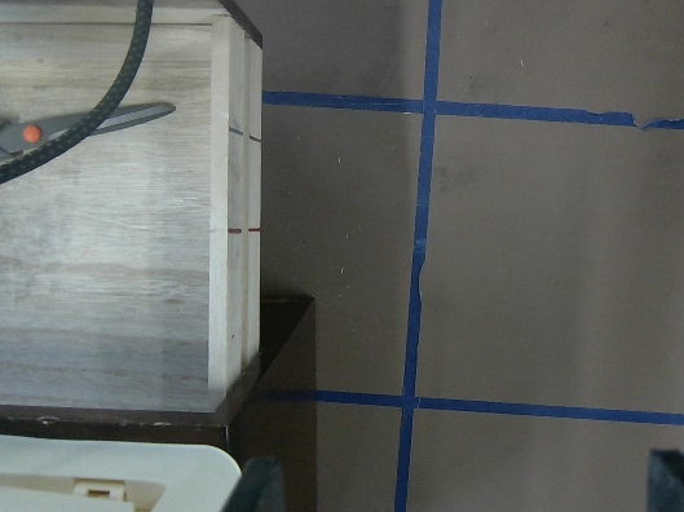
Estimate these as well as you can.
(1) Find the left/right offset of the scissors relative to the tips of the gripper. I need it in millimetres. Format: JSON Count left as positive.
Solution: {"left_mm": 246}
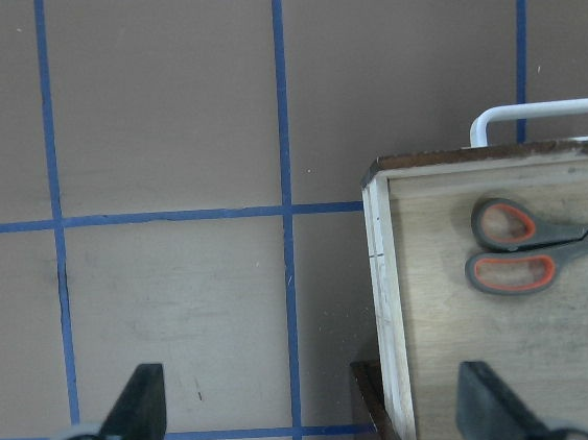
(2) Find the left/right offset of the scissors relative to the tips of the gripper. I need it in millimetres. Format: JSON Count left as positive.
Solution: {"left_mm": -189}
